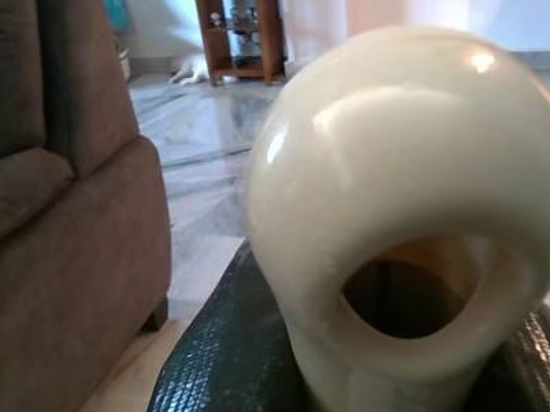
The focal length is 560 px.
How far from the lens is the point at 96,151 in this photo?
37.25 inches

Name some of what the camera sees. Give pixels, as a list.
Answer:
- cream broom handle (407, 210)

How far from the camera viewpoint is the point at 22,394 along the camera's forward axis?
2.701 feet

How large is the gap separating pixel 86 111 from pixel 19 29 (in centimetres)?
15.1

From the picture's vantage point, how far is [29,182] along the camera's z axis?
0.826 meters

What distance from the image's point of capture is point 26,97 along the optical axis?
0.847m

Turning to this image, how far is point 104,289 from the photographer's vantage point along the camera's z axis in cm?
97.4

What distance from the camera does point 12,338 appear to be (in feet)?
2.632

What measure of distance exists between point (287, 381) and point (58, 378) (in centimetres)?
92.0

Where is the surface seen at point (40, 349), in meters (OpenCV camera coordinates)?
(-0.339, 0.208, 0.842)

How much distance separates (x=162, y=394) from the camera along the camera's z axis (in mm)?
66

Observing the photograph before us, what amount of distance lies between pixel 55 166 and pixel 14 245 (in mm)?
138

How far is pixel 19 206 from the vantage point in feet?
2.634

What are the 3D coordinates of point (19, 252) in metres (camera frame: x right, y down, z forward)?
(-0.351, 0.064, 0.804)
